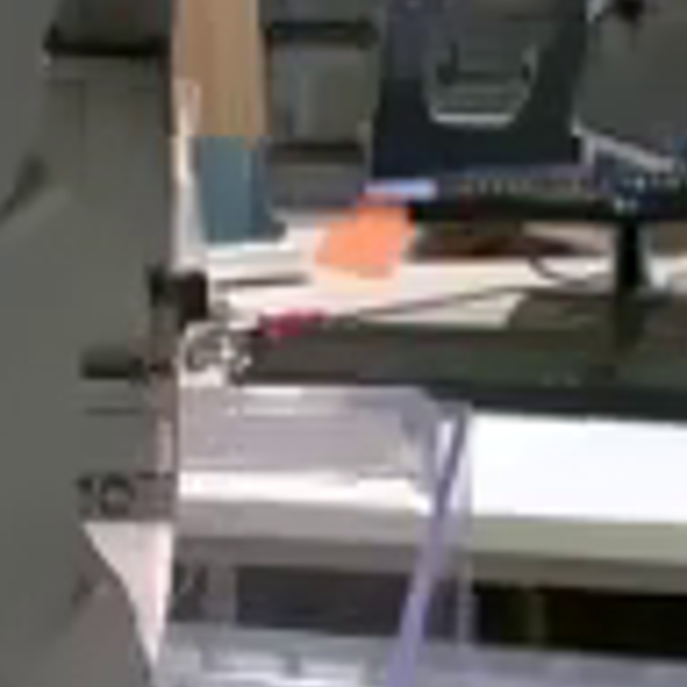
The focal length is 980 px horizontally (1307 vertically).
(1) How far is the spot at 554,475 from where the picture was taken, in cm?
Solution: I'd say 61.0 centimetres.
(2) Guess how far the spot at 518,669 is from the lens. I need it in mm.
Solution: About 272 millimetres from the camera.
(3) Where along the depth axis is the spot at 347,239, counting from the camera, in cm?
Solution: It's about 94.8 centimetres away.
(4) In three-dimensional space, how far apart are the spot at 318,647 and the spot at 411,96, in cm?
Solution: Close to 73.6 centimetres.
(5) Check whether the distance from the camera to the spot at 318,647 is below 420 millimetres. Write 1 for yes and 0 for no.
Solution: 1
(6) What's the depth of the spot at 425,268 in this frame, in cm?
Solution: About 122.6 centimetres.
